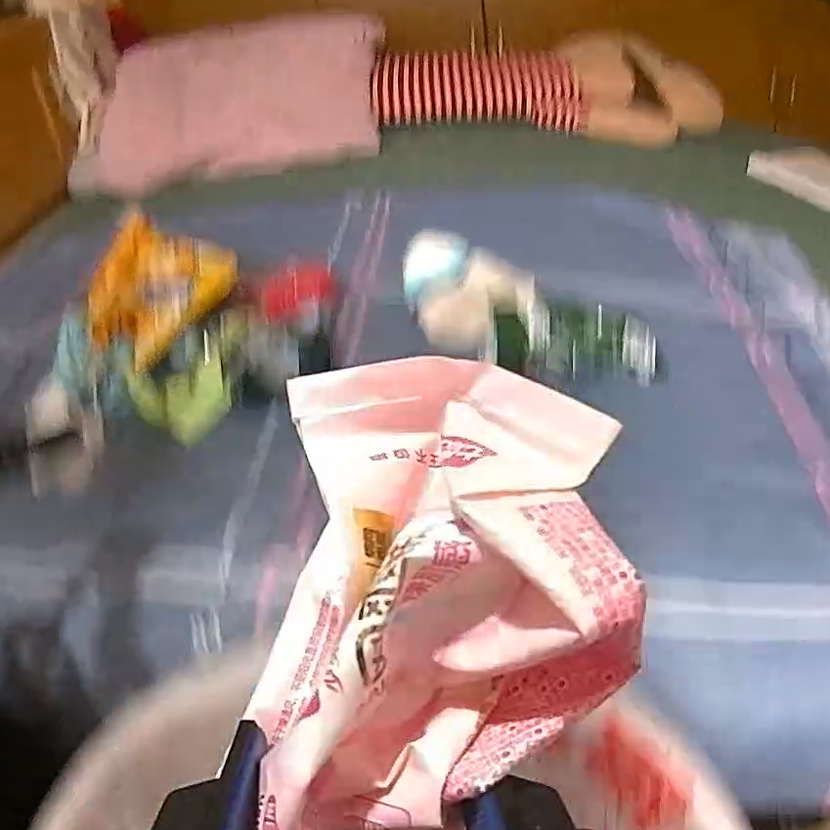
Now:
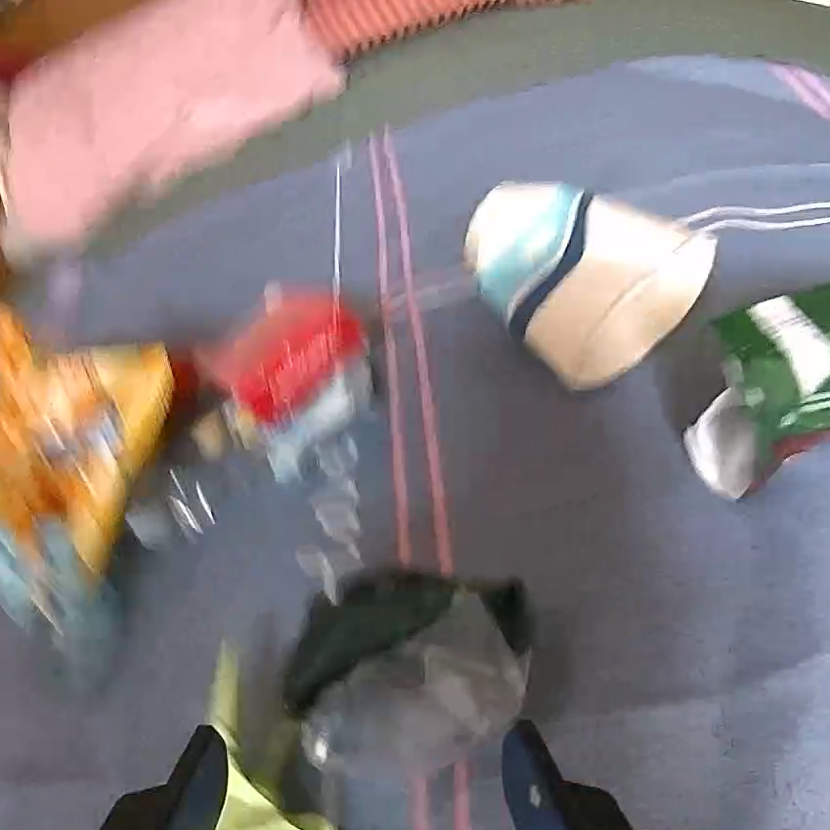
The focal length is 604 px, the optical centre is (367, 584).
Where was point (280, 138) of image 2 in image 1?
[317, 171]
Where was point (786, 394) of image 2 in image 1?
[519, 334]
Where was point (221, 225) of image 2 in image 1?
[259, 218]
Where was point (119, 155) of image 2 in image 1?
[194, 140]
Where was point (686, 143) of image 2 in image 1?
[571, 244]
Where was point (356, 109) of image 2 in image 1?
[378, 168]
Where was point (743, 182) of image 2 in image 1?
[590, 271]
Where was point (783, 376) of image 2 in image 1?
[520, 327]
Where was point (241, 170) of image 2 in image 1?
[282, 185]
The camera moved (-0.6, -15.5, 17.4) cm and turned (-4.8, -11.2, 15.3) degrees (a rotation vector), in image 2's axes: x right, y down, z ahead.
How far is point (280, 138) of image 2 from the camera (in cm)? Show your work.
Match in image 1: (317, 171)
Lens distortion: too large to triangulate
Depth ≈ 52.8 cm
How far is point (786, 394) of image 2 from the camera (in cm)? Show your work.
Match in image 1: (519, 334)
Lens distortion: too large to triangulate
Depth ≈ 12.8 cm
